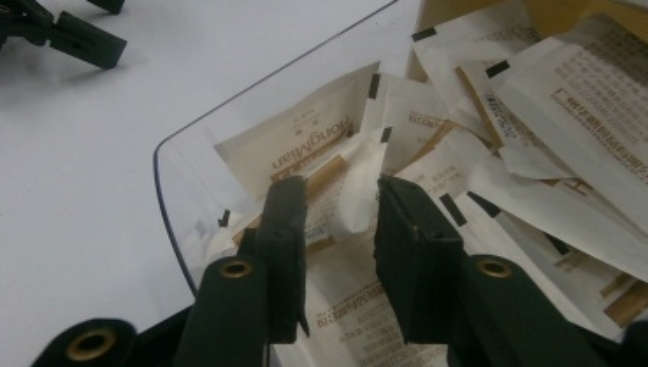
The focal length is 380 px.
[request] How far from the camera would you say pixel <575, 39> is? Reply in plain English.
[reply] Pixel <575, 39> has a depth from the camera of 5 inches.
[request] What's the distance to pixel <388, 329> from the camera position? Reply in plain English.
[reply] Pixel <388, 329> is at a depth of 4 inches.
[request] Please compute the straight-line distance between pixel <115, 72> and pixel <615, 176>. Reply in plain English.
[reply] Pixel <615, 176> lies at a distance from pixel <115, 72> of about 11 inches.
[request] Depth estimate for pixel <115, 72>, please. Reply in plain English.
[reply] The range from the camera to pixel <115, 72> is 10 inches.
